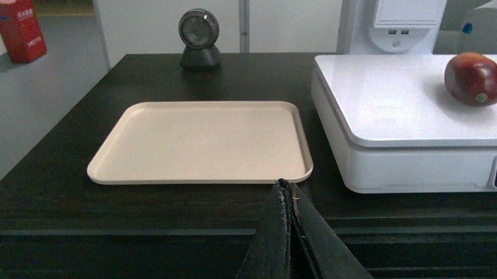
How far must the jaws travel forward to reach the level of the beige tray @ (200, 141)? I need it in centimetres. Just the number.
36.7
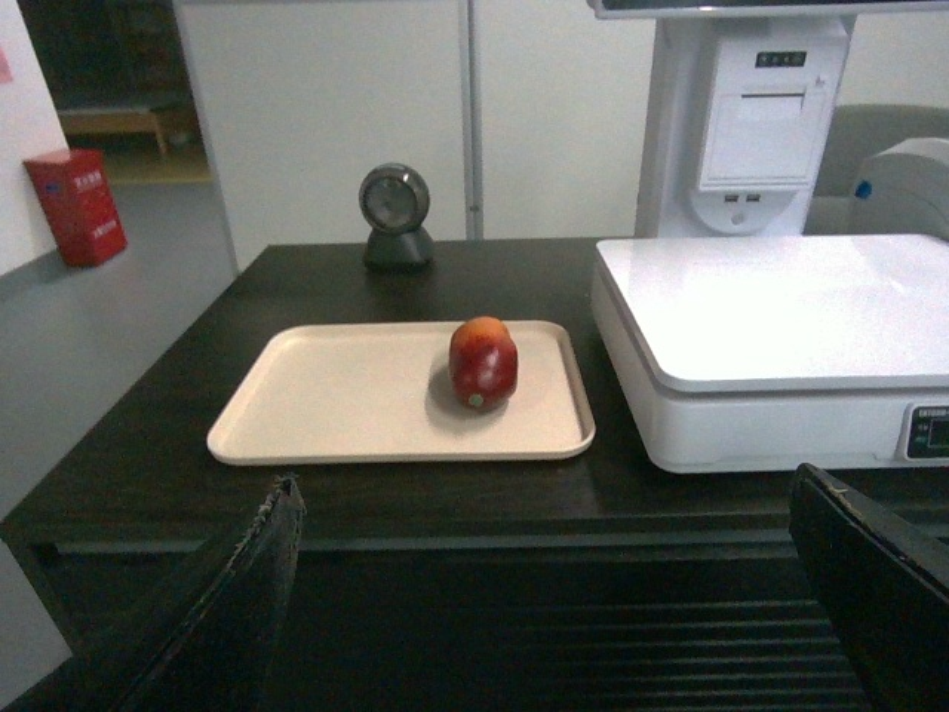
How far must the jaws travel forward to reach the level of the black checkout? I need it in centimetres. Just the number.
22.9
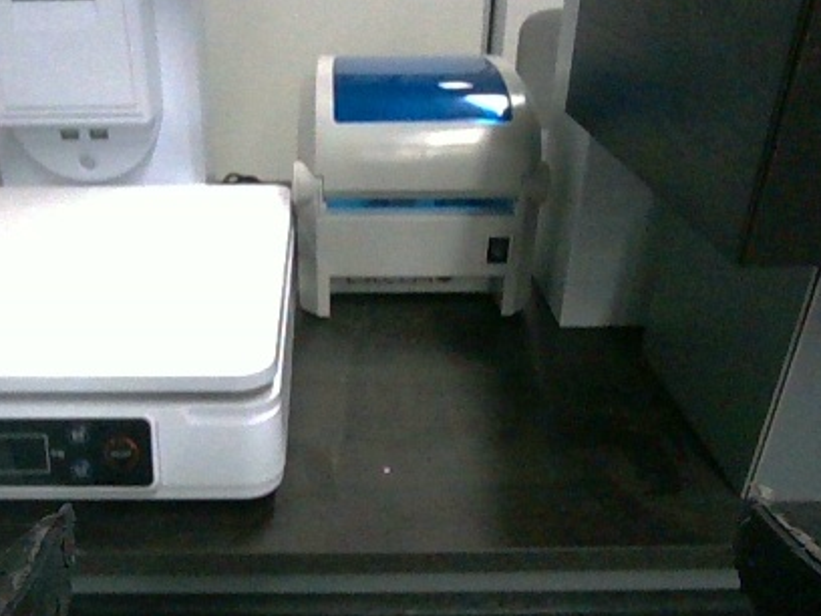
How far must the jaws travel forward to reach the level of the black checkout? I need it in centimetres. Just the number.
34.3
